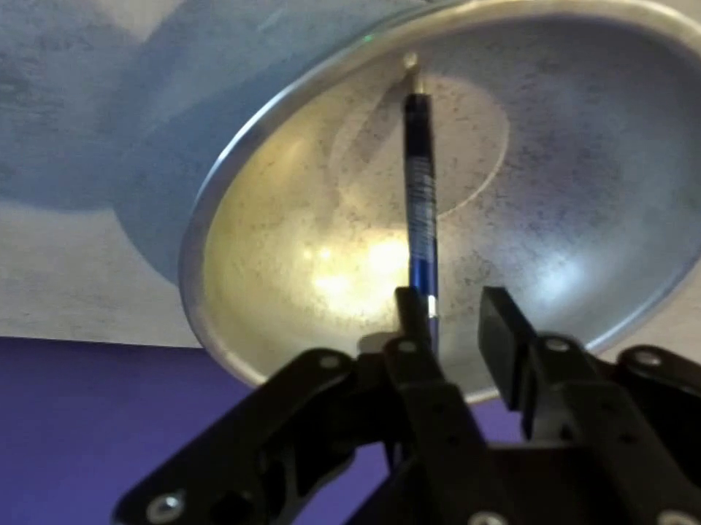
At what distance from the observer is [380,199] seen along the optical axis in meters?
0.251

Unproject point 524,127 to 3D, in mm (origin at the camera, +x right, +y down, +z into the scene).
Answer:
(74, -57, 228)

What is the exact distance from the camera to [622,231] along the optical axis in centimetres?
23.4

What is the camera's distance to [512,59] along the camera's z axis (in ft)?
0.664

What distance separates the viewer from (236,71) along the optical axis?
0.662ft

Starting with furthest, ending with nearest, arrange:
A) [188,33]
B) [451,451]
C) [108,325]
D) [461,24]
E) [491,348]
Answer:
[108,325] > [188,33] > [491,348] > [461,24] > [451,451]

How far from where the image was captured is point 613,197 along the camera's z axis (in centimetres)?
23.2

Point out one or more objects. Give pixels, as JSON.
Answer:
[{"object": "black pen", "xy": [420, 197]}]

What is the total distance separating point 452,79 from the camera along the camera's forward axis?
21.0 cm

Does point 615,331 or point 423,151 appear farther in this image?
point 615,331

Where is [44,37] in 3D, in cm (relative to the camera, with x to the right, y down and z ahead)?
(-10.3, -7.6, 18.2)

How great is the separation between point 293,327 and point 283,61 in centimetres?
11.3

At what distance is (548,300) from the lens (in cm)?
26.1

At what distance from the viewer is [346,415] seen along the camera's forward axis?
0.388ft

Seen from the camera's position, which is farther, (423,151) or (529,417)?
(423,151)

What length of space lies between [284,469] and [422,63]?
158 mm

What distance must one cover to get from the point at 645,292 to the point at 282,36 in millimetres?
177

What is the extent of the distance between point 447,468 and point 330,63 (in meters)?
0.096
